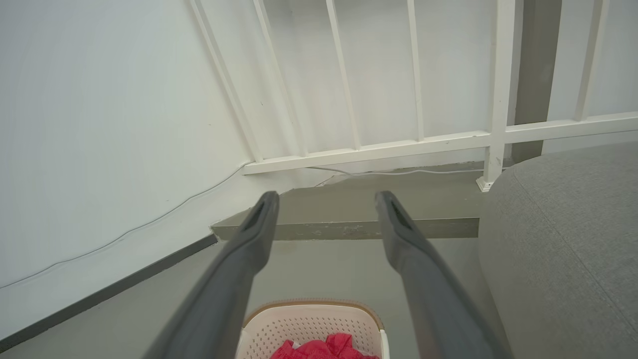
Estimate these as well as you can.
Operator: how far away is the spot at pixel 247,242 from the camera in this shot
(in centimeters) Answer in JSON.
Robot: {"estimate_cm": 8.1}
